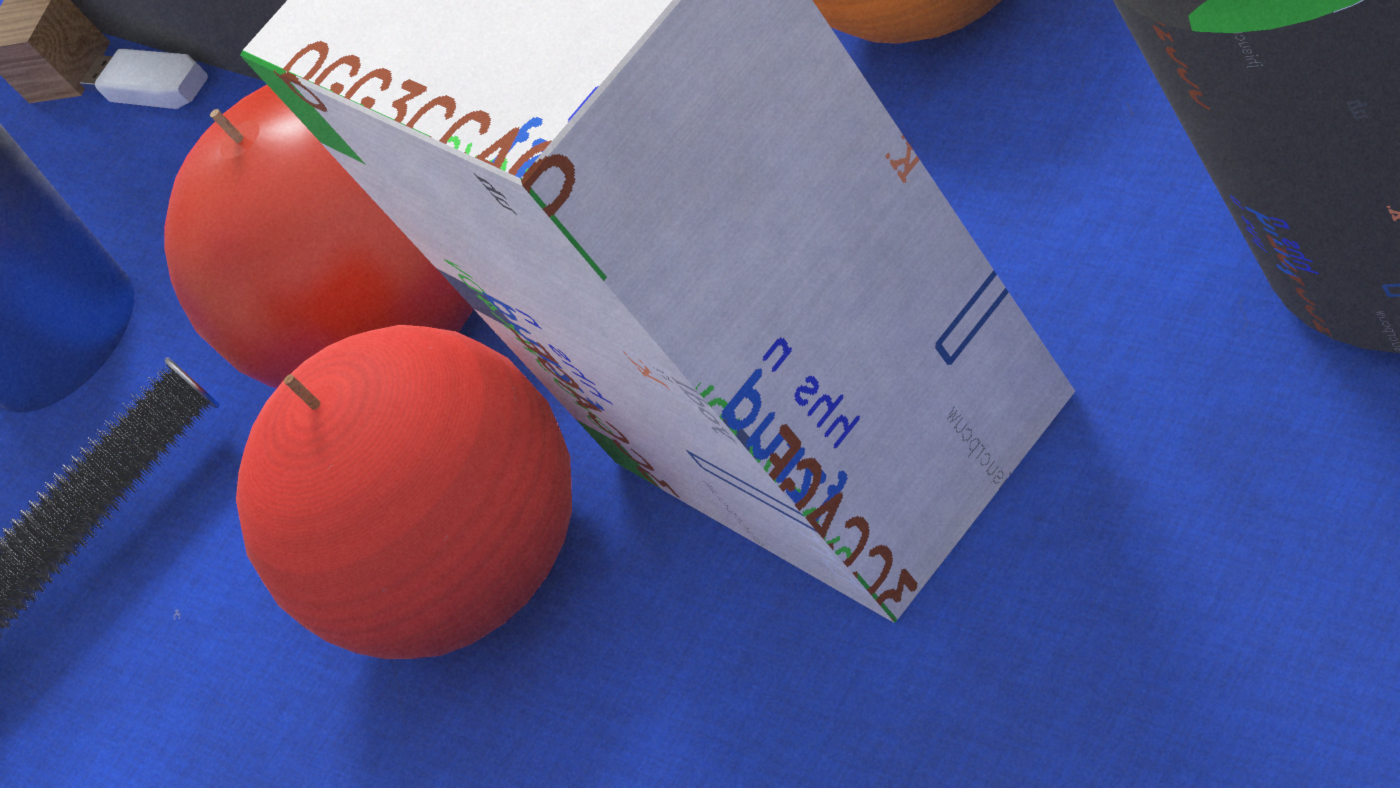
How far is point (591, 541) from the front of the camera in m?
0.588

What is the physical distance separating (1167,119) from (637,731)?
0.185m

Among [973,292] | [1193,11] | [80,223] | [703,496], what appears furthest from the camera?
[80,223]

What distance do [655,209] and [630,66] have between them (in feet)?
0.092

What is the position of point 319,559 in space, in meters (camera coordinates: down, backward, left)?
(0.036, -0.544, 0.083)

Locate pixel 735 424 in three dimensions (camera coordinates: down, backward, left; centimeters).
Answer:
(0.6, -47.9, -0.7)

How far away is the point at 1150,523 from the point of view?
51.1 centimetres

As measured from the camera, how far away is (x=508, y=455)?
0.549 metres

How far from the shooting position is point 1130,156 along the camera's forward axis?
1.885ft

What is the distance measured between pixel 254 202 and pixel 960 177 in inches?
6.70

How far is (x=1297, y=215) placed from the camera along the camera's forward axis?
1.551 ft

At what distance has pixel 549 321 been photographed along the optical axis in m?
0.510

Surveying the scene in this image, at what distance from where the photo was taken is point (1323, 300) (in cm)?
49.6

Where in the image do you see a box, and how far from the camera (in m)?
(696, 255), 0.459 m

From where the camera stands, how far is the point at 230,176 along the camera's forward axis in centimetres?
61.3

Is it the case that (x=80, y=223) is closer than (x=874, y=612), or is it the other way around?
(x=874, y=612)

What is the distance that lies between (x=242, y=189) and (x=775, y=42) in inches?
7.85

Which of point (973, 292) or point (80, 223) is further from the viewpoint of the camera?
point (80, 223)
